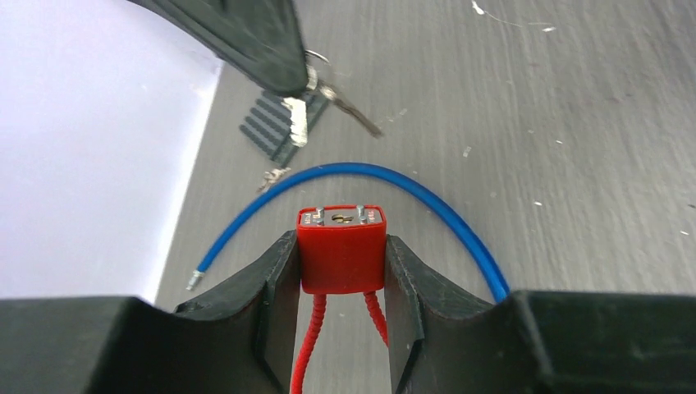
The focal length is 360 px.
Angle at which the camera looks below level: 43°
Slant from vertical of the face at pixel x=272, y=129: 88°
